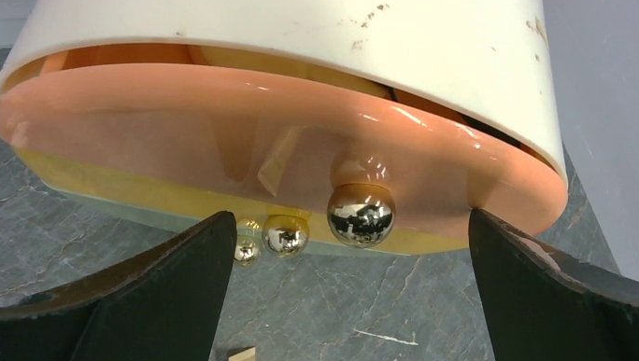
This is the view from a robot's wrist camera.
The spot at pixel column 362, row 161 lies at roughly 0.111 metres from the camera.
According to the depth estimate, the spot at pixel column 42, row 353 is 0.062 metres from the camera.
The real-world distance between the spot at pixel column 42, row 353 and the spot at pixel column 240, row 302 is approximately 0.263 metres.
